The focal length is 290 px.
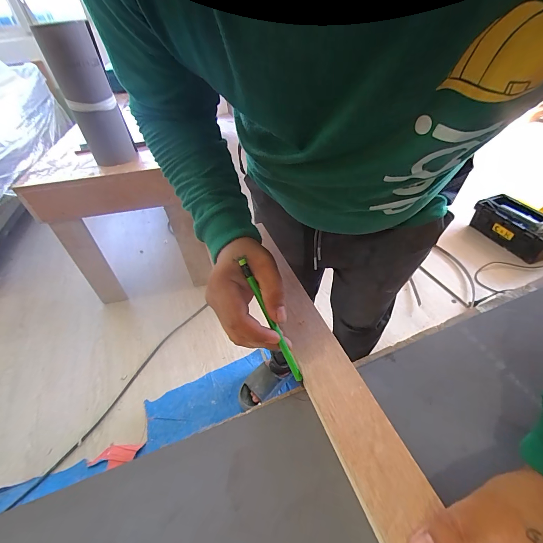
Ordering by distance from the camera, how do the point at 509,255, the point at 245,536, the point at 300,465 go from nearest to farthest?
the point at 245,536 < the point at 300,465 < the point at 509,255

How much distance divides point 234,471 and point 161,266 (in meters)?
1.545

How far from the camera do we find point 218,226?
0.332 meters

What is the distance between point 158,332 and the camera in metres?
1.301

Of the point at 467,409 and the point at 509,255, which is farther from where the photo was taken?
the point at 509,255

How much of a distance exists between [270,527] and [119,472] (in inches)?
5.29

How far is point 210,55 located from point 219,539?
1.235 ft

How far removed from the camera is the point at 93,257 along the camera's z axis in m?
1.273

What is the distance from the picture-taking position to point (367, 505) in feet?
0.690

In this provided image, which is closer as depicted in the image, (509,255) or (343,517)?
(343,517)

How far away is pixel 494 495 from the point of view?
0.639 feet

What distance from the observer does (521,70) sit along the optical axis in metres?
0.165

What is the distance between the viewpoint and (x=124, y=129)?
1.116 m

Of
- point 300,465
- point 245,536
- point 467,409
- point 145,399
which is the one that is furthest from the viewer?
point 145,399

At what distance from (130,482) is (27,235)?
224.9cm

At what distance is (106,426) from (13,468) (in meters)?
0.290

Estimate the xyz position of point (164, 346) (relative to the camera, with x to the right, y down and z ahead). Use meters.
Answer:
(-0.466, 0.328, 1.244)

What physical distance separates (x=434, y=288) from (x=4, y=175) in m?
2.710

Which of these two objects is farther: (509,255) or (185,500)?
(509,255)

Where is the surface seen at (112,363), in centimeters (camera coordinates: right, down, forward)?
(-67.6, 39.4, 121.9)

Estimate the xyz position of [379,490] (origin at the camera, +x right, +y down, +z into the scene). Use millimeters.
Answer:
(81, 164, 215)

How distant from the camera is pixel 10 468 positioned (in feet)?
3.102

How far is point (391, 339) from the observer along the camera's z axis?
1.212 metres
